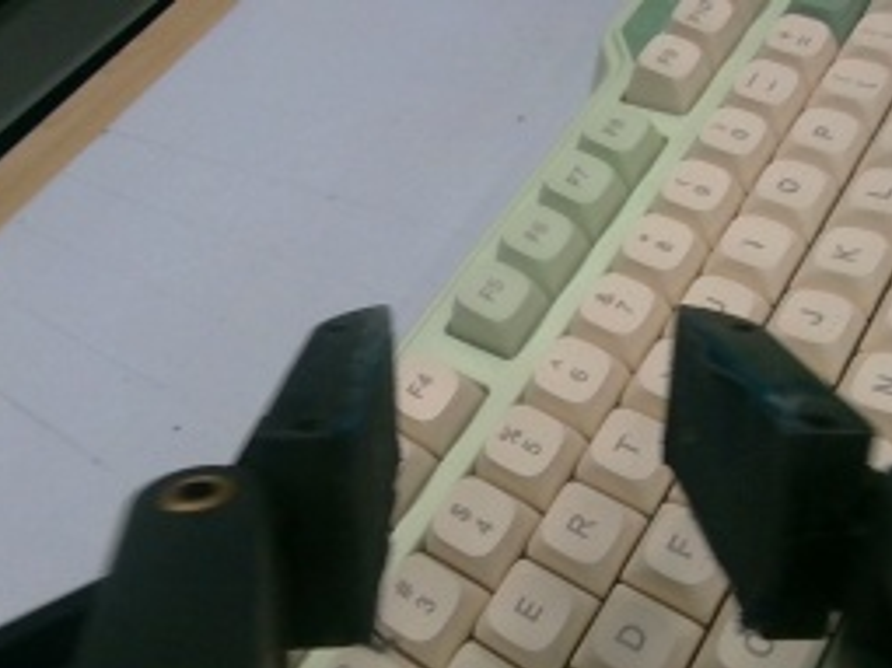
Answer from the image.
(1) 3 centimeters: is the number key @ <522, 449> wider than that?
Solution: no
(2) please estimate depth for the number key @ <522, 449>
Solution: 15.4 centimeters
